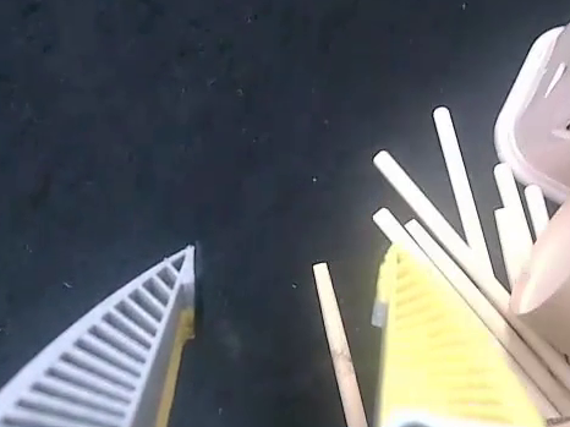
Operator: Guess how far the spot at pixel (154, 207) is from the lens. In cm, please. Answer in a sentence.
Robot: From where the picture was taken, the spot at pixel (154, 207) is about 18.7 cm away.
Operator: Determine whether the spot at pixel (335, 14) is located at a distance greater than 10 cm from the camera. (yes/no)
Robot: yes
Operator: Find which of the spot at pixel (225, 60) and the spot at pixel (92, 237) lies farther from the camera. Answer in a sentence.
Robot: When the spot at pixel (225, 60) and the spot at pixel (92, 237) are compared by camera distance, the farther is the spot at pixel (225, 60).
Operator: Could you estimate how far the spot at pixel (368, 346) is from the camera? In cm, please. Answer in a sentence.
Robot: From the viewpoint of this photo, the spot at pixel (368, 346) is 18.3 cm away.
